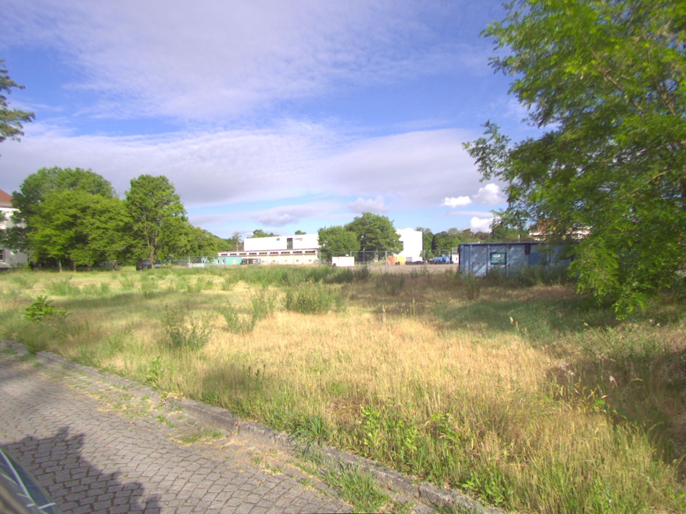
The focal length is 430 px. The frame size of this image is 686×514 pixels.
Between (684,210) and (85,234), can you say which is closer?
(684,210)

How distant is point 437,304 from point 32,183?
8293cm

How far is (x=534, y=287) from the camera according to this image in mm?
13921

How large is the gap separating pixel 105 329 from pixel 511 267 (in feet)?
45.8

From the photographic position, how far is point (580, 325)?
7.03 meters

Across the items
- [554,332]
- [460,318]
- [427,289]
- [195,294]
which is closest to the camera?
[554,332]

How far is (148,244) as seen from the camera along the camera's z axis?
167ft

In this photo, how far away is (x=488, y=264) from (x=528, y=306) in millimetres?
8364

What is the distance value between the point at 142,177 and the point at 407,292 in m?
44.6

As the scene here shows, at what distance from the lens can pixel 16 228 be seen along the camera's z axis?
3144 inches

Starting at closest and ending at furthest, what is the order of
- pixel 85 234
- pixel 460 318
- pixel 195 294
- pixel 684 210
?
pixel 684 210, pixel 460 318, pixel 195 294, pixel 85 234

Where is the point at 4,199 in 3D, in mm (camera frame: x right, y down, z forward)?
(-62021, -10307, 79692)

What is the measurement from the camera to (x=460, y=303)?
11547 millimetres

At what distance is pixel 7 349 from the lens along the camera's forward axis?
27.0 feet

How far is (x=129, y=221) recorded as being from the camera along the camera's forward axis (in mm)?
47241

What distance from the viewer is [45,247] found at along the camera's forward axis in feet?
185

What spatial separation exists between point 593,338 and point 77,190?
264 feet

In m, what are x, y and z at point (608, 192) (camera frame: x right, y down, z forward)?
(4.15, -0.99, 6.60)

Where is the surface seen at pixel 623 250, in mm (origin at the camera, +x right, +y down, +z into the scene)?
(3763, -79, 5663)

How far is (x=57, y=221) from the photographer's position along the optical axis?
56667 millimetres

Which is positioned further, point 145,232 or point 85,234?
point 85,234

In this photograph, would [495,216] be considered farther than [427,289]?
No

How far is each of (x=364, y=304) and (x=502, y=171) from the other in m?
6.10
